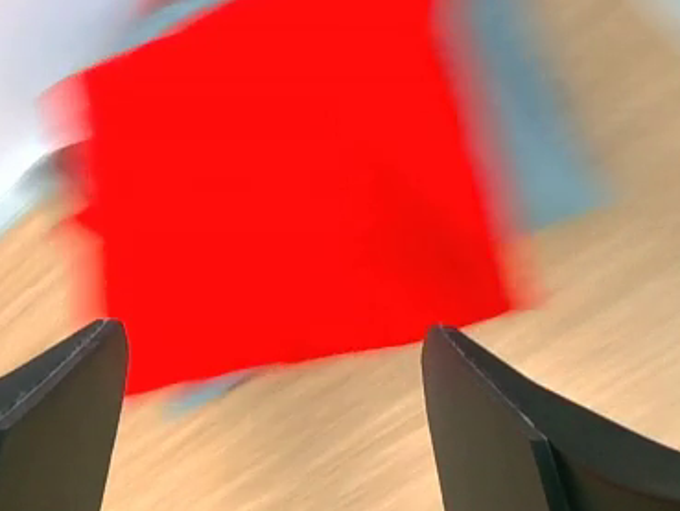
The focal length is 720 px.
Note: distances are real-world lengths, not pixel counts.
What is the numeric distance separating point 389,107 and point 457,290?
9.7 centimetres

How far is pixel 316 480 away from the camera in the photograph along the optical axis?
443 mm

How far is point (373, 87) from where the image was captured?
14.47 inches

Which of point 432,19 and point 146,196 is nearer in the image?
point 432,19

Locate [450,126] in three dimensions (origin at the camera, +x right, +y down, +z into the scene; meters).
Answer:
(0.053, -0.063, 0.357)

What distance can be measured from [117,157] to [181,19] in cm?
10.1

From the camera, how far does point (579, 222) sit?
40.8 centimetres

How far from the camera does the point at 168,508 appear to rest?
0.478 meters

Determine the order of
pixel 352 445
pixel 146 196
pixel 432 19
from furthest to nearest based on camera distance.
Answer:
1. pixel 352 445
2. pixel 146 196
3. pixel 432 19

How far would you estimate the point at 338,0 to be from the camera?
37.7 centimetres

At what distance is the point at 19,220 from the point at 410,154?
0.352 m

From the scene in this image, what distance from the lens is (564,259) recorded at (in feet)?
1.339

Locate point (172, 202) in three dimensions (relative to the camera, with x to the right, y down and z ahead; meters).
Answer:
(-0.093, -0.030, 0.393)

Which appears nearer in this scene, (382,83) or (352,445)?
(382,83)

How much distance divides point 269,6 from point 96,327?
0.288 meters

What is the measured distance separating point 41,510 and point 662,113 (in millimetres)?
388

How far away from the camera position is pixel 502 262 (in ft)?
1.128

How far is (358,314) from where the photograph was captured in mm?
359

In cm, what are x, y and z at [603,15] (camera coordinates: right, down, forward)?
(14.8, -13.5, 41.7)

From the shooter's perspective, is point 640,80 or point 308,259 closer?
point 308,259

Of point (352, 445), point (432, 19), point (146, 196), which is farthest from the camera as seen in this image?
point (352, 445)

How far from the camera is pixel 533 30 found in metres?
0.406

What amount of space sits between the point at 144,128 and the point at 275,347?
146mm
